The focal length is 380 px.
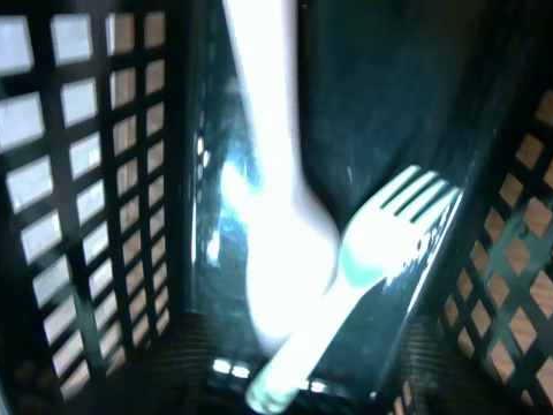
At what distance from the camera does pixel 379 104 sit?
12.1 cm

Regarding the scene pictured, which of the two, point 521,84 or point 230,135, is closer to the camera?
point 521,84

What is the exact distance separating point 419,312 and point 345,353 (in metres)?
0.043

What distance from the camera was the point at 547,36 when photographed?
10.2 centimetres

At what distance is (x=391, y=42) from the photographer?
0.112 m

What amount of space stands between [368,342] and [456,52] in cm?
12.8

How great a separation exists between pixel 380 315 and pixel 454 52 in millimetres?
110

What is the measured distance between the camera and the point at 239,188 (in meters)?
0.145

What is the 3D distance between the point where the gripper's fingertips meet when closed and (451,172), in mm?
78

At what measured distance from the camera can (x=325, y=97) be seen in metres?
0.123

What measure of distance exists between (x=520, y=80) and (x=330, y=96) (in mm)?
59

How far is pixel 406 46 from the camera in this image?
11.2cm

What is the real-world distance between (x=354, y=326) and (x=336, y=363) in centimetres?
2.6

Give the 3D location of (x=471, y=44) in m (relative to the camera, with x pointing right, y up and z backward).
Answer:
(0.059, 0.049, -0.108)

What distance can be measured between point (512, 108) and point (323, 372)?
14.6 centimetres

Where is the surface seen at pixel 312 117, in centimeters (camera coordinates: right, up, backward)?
(1.3, 3.1, -12.7)

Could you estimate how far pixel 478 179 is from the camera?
125 millimetres

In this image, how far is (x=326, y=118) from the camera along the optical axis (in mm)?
126

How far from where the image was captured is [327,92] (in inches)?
4.81

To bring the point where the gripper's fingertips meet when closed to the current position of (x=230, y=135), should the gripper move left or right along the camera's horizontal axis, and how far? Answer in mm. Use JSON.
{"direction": "left", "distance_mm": 23}

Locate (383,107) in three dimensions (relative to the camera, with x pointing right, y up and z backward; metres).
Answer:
(0.035, 0.033, -0.121)

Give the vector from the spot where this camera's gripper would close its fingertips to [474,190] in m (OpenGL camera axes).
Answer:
(0.063, 0.040, -0.032)
